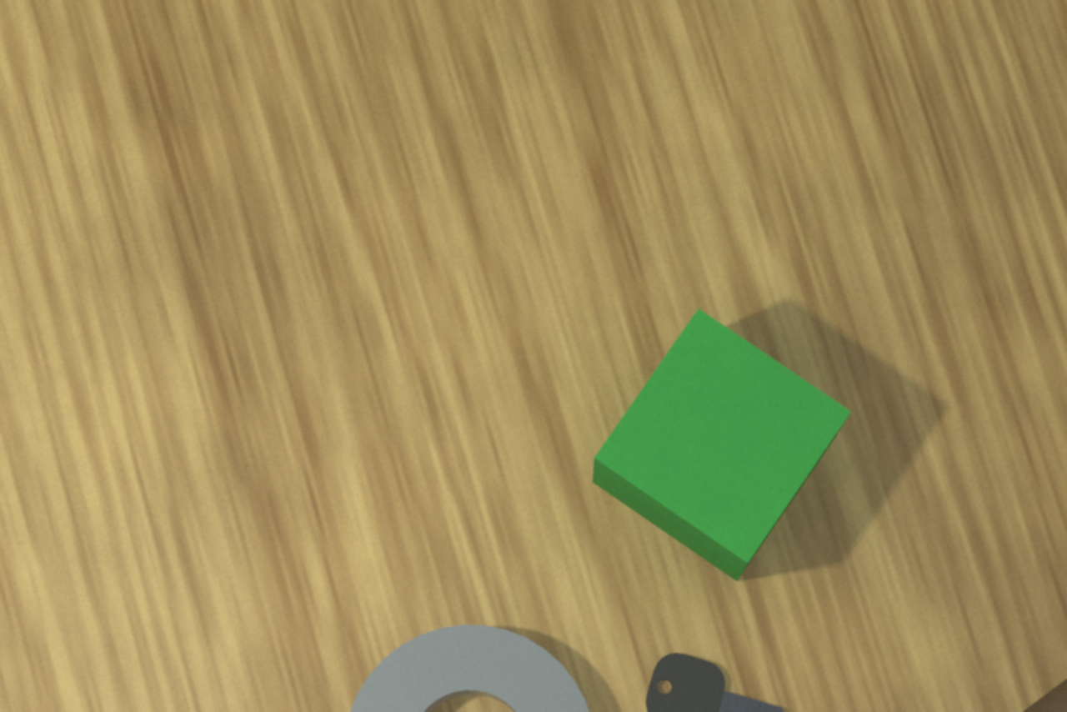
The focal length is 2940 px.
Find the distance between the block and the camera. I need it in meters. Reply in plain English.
Approximately 0.760 m.

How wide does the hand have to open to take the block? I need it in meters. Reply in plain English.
0.048 m

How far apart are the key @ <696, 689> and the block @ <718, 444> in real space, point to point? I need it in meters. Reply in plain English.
It's about 0.075 m.

